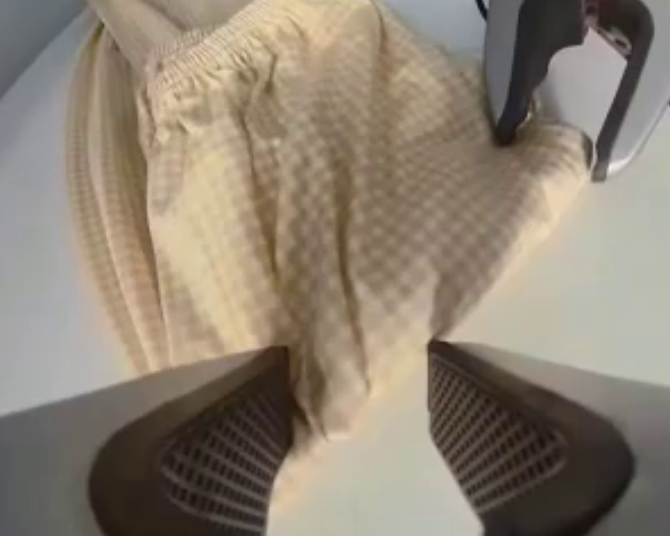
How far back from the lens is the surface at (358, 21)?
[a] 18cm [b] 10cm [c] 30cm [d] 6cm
a

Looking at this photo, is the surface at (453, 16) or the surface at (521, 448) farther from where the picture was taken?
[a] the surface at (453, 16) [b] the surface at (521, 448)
a

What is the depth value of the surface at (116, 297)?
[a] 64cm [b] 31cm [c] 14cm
c

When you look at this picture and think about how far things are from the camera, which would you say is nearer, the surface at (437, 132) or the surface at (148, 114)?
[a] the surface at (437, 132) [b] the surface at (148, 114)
a

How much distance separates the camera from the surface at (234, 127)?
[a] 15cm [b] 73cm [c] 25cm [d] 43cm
a

